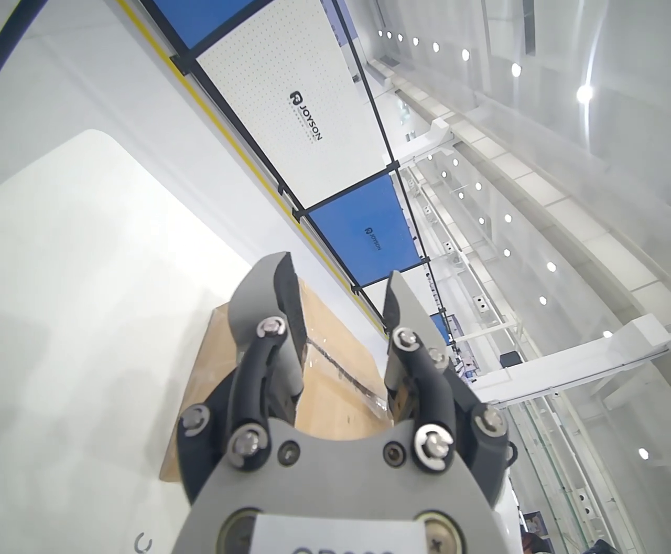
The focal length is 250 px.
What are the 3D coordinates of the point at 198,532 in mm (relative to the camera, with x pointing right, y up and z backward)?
(-29, -51, -46)

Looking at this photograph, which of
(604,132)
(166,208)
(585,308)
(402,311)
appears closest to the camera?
(402,311)

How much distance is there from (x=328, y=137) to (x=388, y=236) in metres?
1.282

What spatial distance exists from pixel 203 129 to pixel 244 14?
785 millimetres

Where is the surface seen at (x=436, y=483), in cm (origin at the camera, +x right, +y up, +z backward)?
(2.1, -4.5, -5.2)

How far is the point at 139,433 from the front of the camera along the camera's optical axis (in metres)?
0.255

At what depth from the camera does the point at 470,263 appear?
6.785 meters

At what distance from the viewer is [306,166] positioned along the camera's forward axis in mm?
2302

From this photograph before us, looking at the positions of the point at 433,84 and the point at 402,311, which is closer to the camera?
the point at 402,311

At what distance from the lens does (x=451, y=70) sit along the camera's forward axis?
241.14 inches

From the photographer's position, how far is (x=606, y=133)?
3.412 metres

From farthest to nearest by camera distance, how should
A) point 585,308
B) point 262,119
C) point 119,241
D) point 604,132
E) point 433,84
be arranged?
point 433,84 → point 585,308 → point 604,132 → point 262,119 → point 119,241

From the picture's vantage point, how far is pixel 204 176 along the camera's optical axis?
5.004ft

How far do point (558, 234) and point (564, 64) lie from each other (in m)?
2.951

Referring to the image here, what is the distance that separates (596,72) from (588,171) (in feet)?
5.103

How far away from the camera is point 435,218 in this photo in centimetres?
710.4

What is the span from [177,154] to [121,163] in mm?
1314

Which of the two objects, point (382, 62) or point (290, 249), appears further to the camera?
point (382, 62)

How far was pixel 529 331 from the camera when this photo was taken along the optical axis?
5672 millimetres

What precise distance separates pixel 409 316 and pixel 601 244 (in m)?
5.882

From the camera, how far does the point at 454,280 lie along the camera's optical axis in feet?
21.486

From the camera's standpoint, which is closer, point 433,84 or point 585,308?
point 585,308

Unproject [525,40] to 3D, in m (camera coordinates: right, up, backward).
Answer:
(3.227, 4.162, -3.934)
